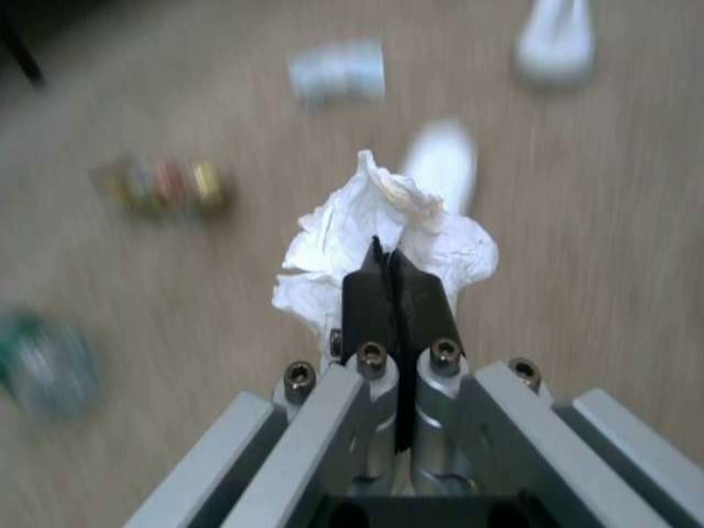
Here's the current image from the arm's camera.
Between the spot at pixel (34, 284) and the spot at pixel (5, 415), the one lying at greater depth is the spot at pixel (34, 284).
Between the spot at pixel (633, 72) and the spot at pixel (35, 153), the one that comes first in depth is the spot at pixel (633, 72).
The spot at pixel (653, 238) sits 345 mm from the camera.
